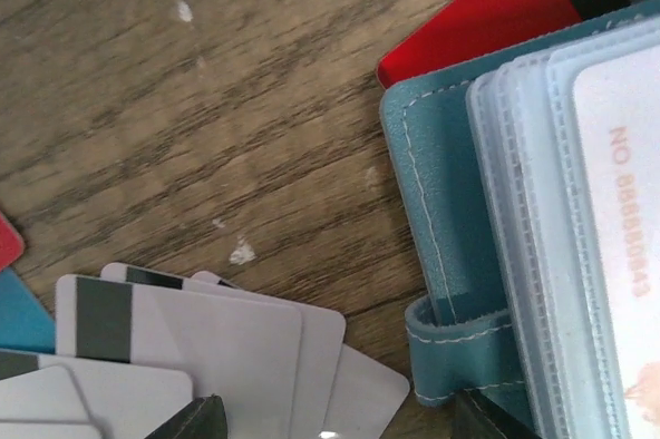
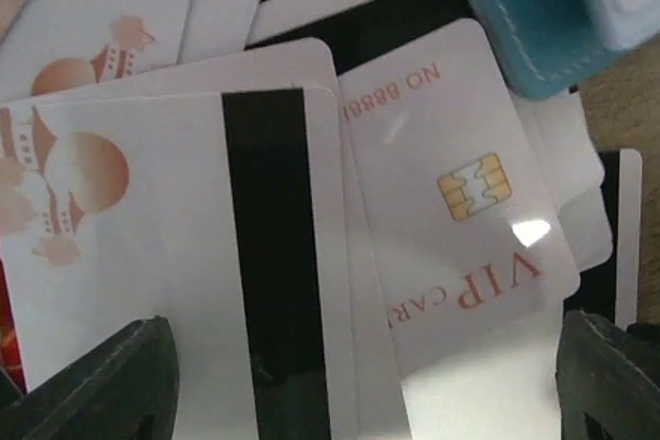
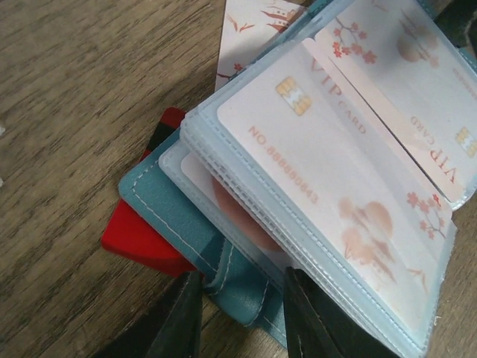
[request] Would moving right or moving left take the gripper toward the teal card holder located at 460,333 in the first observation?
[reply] Right.
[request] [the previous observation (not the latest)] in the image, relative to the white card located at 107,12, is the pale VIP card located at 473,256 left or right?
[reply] Right.
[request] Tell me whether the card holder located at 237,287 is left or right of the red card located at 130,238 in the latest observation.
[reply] Right.
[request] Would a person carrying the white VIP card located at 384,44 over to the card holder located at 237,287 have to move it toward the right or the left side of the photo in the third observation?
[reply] Left.
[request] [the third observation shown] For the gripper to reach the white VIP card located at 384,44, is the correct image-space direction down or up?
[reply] Up.
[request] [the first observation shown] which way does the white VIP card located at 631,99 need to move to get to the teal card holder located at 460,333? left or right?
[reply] Left.
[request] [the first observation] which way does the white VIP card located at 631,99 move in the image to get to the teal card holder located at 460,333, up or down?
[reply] Down.
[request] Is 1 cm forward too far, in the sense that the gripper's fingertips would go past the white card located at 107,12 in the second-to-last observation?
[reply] No.
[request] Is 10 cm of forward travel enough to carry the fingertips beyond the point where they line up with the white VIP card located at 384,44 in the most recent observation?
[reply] Yes.
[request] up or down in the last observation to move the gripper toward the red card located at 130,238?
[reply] Up.
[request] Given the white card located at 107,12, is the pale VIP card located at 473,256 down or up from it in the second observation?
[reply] Down.
